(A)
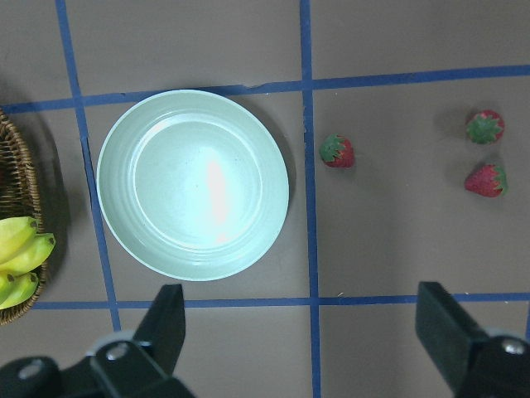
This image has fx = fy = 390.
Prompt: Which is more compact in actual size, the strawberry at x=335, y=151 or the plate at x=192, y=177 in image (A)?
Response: The strawberry

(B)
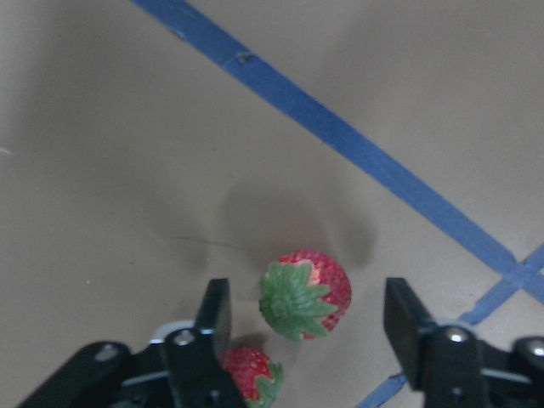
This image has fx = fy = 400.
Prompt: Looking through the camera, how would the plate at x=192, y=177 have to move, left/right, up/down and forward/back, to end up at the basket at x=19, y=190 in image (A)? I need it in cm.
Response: 19.2 centimeters left, 1.3 centimeters down, 1.4 centimeters forward

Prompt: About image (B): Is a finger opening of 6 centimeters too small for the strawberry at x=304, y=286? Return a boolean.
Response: False

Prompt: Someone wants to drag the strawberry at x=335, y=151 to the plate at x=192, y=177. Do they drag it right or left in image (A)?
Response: Left

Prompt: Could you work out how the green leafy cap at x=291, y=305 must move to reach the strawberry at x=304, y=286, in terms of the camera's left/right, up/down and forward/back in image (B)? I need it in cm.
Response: 0.4 centimeters right, 0.6 centimeters up, 0.0 centimeters back

